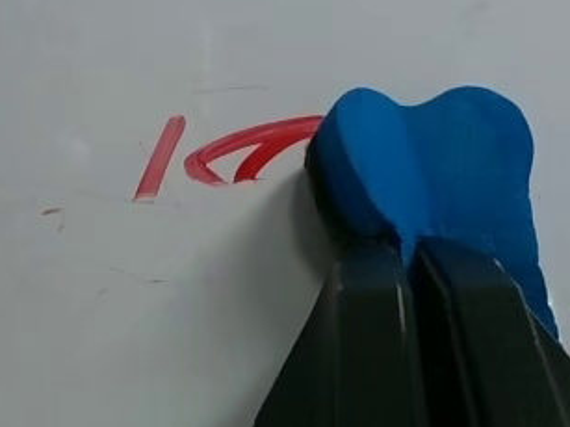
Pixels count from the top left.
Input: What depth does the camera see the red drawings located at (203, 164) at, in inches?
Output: approximately 5.1 in
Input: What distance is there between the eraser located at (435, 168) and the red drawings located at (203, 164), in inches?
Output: approximately 1.6 in
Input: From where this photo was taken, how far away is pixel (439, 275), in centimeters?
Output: approximately 7.9 cm
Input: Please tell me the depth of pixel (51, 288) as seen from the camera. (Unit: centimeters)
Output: approximately 12.1 cm
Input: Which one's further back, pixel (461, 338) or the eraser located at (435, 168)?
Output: the eraser located at (435, 168)
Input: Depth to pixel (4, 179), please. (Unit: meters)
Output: approximately 0.131 m
